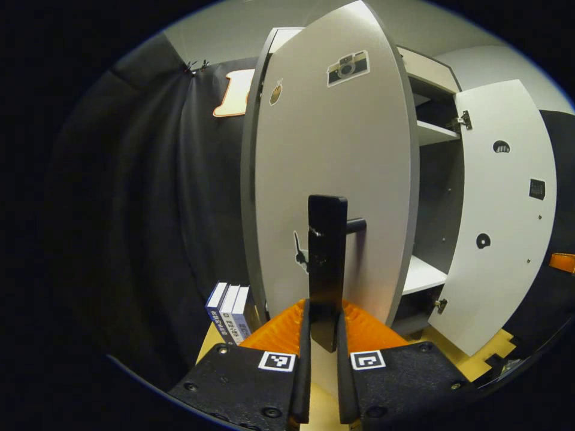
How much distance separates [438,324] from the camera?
0.468 feet

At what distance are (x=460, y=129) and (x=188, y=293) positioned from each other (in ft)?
1.67

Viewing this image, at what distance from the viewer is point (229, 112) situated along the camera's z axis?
284 millimetres

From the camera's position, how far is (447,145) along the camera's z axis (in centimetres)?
14.9

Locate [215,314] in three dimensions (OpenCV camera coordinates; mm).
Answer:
(-92, 132, 192)

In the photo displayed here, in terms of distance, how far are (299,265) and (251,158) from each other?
9.1 cm

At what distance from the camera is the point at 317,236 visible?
93 millimetres

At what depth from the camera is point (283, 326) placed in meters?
0.09

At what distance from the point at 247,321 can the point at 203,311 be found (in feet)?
0.68

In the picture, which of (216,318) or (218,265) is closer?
(216,318)

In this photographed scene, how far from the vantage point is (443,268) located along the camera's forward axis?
0.526ft

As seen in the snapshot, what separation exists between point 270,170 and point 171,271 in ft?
0.98

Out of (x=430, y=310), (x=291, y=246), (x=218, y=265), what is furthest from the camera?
(x=218, y=265)

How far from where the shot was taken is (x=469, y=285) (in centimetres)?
11.1

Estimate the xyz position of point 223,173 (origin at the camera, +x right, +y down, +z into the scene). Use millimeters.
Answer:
(-112, -80, 307)

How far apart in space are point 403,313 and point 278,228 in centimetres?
23.1

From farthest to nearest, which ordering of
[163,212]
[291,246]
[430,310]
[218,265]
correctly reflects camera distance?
[218,265] → [163,212] → [430,310] → [291,246]

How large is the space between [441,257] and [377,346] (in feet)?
0.57

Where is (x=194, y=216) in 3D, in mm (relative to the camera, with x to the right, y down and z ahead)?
(-167, 1, 316)

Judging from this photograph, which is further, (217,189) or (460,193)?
(217,189)

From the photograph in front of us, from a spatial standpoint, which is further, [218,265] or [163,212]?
[218,265]

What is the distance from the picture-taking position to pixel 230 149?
0.30 m

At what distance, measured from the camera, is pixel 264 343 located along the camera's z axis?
0.07 metres
